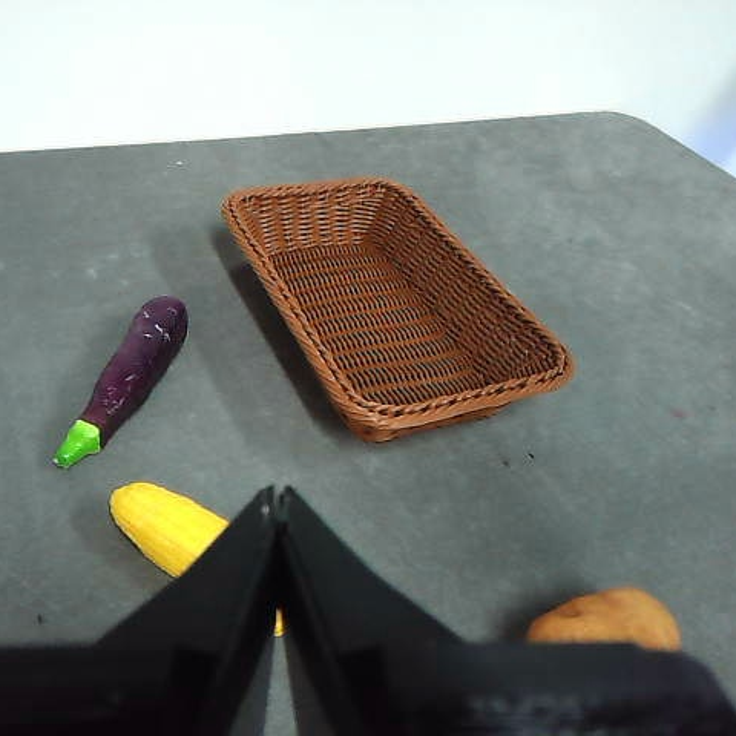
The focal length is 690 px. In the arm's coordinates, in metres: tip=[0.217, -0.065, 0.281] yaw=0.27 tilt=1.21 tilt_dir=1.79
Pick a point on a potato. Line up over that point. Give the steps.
Potato: at (606, 620)
Going straight down, the gripper lands: below the picture
Gap right in the picture ≈ 0.219 m
Gap up in the picture ≈ 0.123 m
Picture right, in the arm's axes = (cos(yaw), sin(yaw)) = (cos(0.27), sin(0.27)) = (0.964, 0.267)
Picture up, in the arm's axes = (-sin(yaw), cos(yaw)) = (-0.267, 0.964)
Move = gap right · picture right + gap up · picture up = 0.219 · (0.964, 0.267) + 0.123 · (-0.267, 0.964) = (0.178, 0.177) m
New position = tip + move = (0.217, -0.065) + (0.178, 0.177) = (0.395, 0.112) m
Length of the move = √(0.178² + 0.177²) = 0.251 m
Lined up to begin with (within 0.02 m)? 0.251 ≥ 0.02, so no
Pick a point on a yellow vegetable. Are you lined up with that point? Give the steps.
Yellow vegetable: at (174, 528)
Going straight down, the gripper lands: below the picture
Gap right in the picture ≈ -0.031 m
Gap up in the picture ≈ 0.159 m
Picture right, in the arm's axes = (cos(yaw), sin(yaw)) = (cos(0.27), sin(0.27)) = (0.964, 0.267)
Picture up, in the arm's axes = (-sin(yaw), cos(yaw)) = (-0.267, 0.964)
Move = gap right · picture right + gap up · picture up = -0.031 · (0.964, 0.267) + 0.159 · (-0.267, 0.964) = (-0.072, 0.145) m
New position = tip + move = (0.217, -0.065) + (-0.072, 0.145) = (0.145, 0.080) m
Length of the move = √((-0.072)² + 0.145²) = 0.162 m
Lined up (within 0.02 m)? 0.162 ≥ 0.02, so no
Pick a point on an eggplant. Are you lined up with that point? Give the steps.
Eggplant: at (124, 377)
Going straight down, the gripper lands: below the picture
Gap right in the picture ≈ -0.077 m
Gap up in the picture ≈ 0.279 m
Picture right, in the arm's axes = (cos(yaw), sin(yaw)) = (cos(0.27), sin(0.27)) = (0.964, 0.267)
Picture up, in the arm's axes = (-sin(yaw), cos(yaw)) = (-0.267, 0.964)
Move = gap right · picture right + gap up · picture up = -0.077 · (0.964, 0.267) + 0.279 · (-0.267, 0.964) = (-0.149, 0.248) m
New position = tip + move = (0.217, -0.065) + (-0.149, 0.248) = (0.068, 0.183) m
Length of the move = √((-0.149)² + 0.248²) = 0.289 m
Lined up (within 0.02 m)? 0.289 ≥ 0.02, so no
